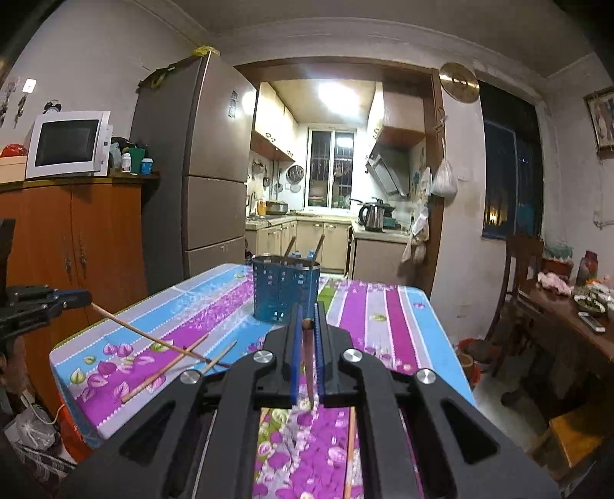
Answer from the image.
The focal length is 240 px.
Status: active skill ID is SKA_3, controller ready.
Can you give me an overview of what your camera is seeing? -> I'm looking across a table with a colourful floral cloth, where a blue basket and several thin sticks are set out, with black gripper parts in the foreground. Behind it is a tall fridge beside a microwave on a wooden cabinet, and an opening leads into a lit kitchen. On the right there is a dark window and a dark wooden table with various items on it.
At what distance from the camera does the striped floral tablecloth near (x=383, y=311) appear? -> 60 centimetres
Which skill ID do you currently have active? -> SKA_3
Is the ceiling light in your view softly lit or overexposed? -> Overexposed, with a bright white glare
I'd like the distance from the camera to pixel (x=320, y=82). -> 205 centimetres
